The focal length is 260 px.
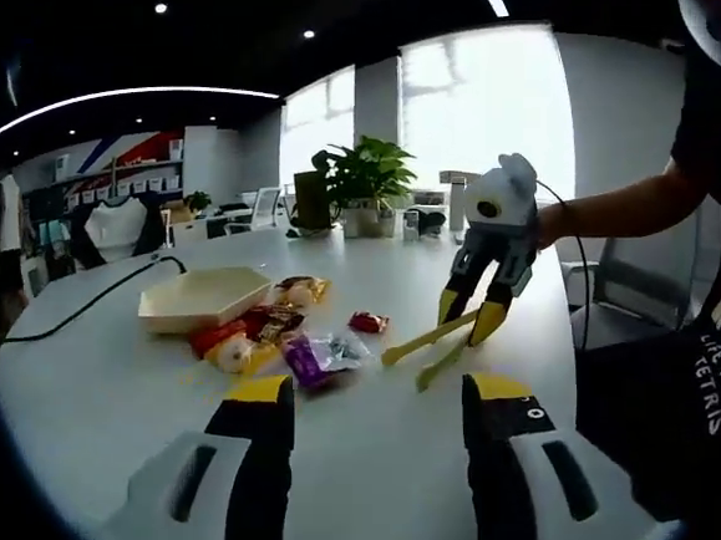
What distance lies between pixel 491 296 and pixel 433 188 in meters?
2.319

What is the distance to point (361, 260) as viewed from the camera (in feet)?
1.848

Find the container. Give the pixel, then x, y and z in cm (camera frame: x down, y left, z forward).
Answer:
[204,296], at (4.4, 24.9, 36.3)

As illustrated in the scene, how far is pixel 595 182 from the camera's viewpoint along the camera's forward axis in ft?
4.285

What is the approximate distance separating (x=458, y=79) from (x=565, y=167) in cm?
126.7

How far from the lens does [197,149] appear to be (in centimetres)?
375.9

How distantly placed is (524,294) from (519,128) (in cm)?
206.9

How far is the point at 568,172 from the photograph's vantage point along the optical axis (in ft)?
4.860

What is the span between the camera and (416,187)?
7.992 ft

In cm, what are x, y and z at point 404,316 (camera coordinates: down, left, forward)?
(5.6, -5.1, 30.5)

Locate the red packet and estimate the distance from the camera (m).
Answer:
[369,324], 0.276 m

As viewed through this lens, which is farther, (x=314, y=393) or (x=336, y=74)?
(x=336, y=74)

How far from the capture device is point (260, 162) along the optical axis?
4.188 metres

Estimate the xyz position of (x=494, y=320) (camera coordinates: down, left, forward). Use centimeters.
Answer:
(4.8, -12.4, 21.8)

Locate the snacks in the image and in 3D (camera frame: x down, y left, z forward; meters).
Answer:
[260, 334], at (0.067, 0.105, 0.256)

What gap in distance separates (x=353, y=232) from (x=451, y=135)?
1.864 metres

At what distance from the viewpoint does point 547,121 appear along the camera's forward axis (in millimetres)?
1462

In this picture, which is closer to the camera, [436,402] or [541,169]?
[436,402]

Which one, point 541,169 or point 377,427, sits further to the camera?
point 541,169

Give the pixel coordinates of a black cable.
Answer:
(86, 302)

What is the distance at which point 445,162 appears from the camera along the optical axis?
2.192 m
